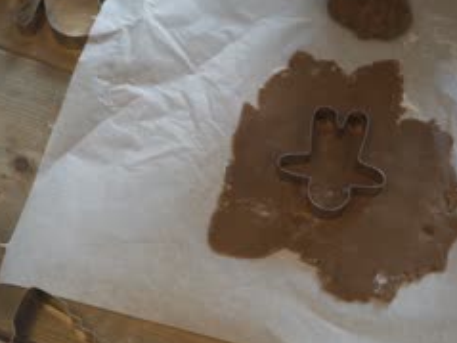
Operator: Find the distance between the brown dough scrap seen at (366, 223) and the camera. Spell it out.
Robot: sixty-six centimetres
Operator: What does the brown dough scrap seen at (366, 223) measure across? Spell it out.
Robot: seventeen centimetres
